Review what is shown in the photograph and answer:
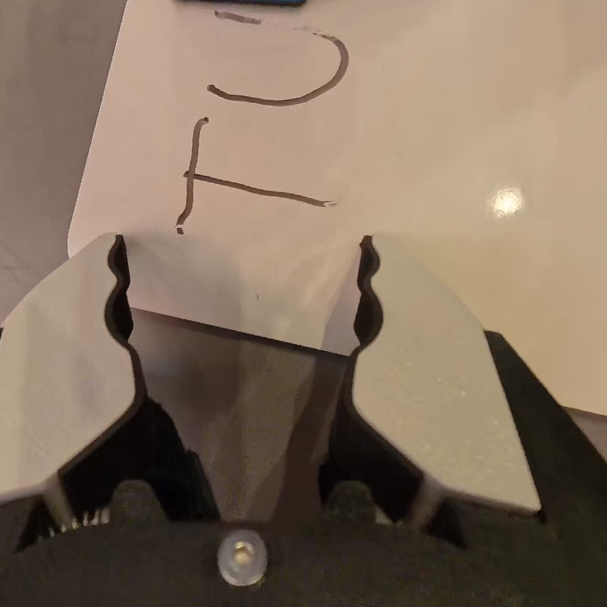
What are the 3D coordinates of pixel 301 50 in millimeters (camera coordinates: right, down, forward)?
(-1, -91, 143)

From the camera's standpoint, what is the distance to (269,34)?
0.463ft

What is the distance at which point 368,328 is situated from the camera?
0.346ft

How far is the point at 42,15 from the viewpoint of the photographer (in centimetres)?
13.0

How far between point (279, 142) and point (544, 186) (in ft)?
0.308

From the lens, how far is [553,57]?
156mm

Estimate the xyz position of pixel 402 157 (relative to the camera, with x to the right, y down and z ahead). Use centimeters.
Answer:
(3.4, -5.2, 14.9)

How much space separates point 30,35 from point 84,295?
113 millimetres

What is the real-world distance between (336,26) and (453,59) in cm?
4.3

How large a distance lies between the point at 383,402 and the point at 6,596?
5.9 cm

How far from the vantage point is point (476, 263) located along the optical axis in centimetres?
15.3

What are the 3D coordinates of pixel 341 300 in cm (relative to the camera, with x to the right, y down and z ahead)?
(1.2, -0.2, 14.7)

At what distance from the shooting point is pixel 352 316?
147 mm

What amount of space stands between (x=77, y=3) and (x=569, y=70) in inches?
7.00

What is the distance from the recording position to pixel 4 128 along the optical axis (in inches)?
5.07

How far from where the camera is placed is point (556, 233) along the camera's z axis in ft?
0.515

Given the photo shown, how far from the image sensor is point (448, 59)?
5.92 inches
